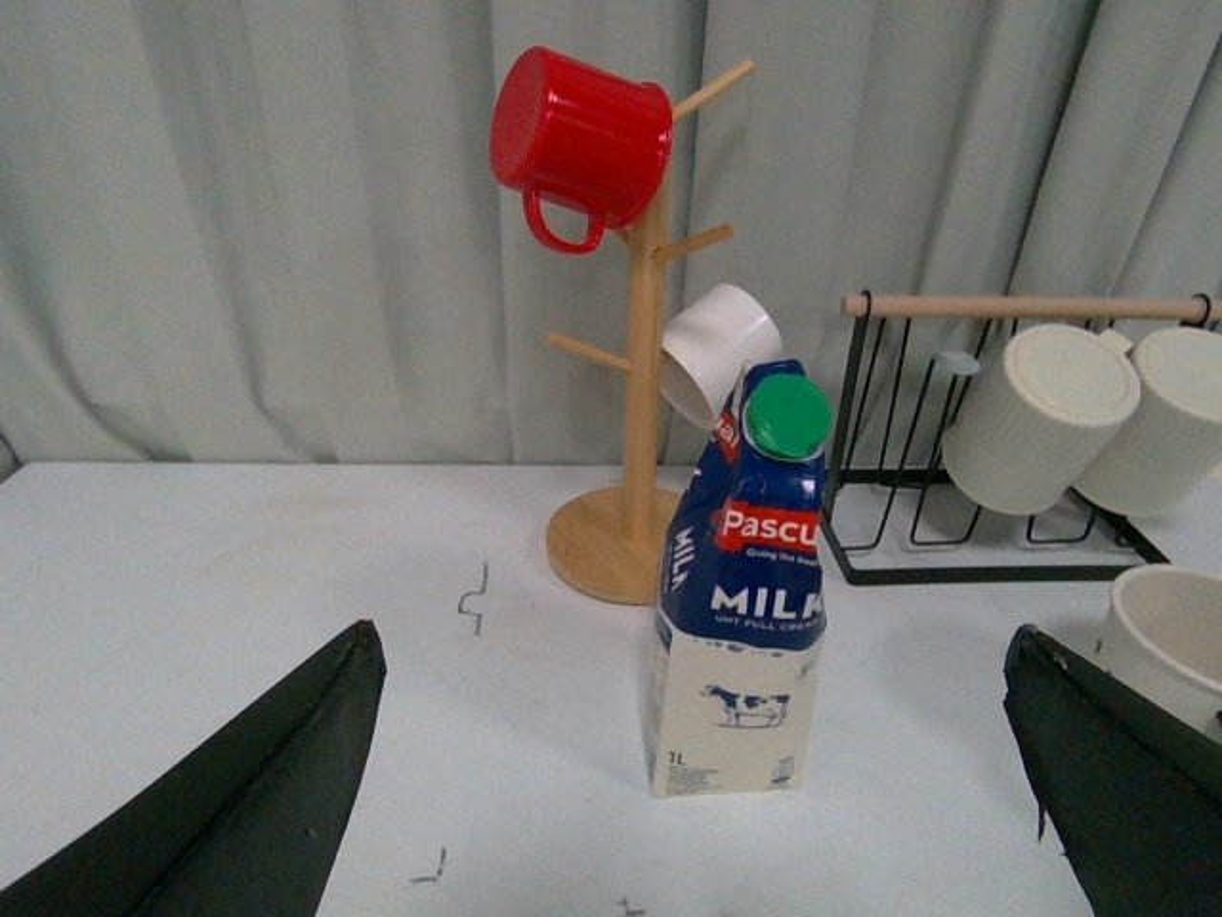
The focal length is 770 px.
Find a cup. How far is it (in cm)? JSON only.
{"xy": [579, 142], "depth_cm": 35.2}
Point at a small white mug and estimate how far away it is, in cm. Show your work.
Location: (1041, 411)
Opposite edges: (968, 496), (1109, 332)
Span in the image = √((1109 - 968)² + (496 - 332)²) = 216 px
Actual span ≈ 12.6 cm
Depth = focal length × actual span / span in the image = 770 × 12.6 / 216 = 44.9 cm
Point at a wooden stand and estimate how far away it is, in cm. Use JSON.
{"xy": [604, 535], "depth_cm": 53.1}
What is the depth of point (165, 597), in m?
0.489
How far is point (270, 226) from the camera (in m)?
0.504
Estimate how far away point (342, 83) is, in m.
0.449
